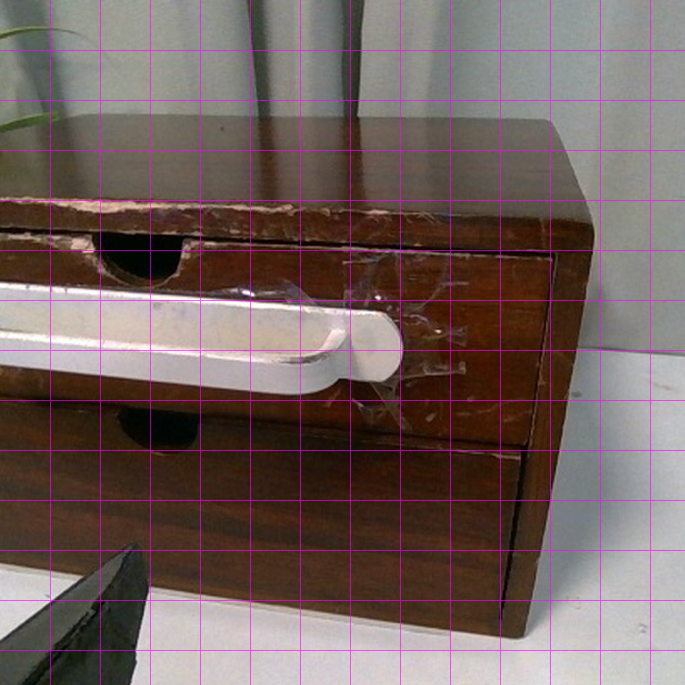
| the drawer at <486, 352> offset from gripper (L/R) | Right 4.3 centimeters |
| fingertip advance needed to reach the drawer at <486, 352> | 15.6 centimeters |
